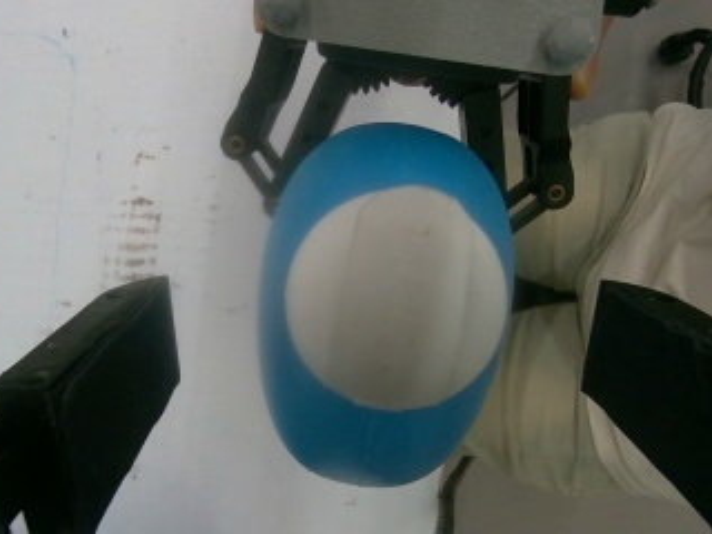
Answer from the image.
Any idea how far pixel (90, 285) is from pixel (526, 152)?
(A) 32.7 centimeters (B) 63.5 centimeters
(A)
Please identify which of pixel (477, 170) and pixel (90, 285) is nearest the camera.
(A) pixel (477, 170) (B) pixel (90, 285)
(A)
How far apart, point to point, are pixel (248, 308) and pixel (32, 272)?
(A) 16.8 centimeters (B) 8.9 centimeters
(A)
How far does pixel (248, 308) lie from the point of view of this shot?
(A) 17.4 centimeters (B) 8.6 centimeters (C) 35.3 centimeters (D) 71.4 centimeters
(C)
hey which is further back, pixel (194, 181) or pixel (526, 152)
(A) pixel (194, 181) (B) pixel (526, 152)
(A)
